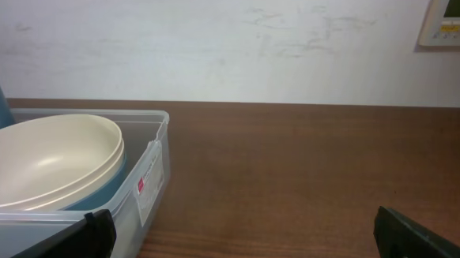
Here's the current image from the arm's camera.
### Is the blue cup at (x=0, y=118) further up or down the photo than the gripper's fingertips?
up

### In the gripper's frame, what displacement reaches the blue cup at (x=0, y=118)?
left 12.0 in, then down 2.0 in, then forward 8.9 in

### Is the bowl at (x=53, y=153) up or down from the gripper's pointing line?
down

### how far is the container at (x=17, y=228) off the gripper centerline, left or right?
left 6.9 in

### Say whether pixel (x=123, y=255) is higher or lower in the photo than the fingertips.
lower

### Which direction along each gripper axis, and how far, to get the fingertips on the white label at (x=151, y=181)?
left 3.9 in, then down 4.0 in, then forward 6.5 in

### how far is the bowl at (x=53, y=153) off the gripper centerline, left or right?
left 10.0 in

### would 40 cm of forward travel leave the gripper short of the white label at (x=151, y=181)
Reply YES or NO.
NO

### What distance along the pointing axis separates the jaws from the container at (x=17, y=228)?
about 3.0 in

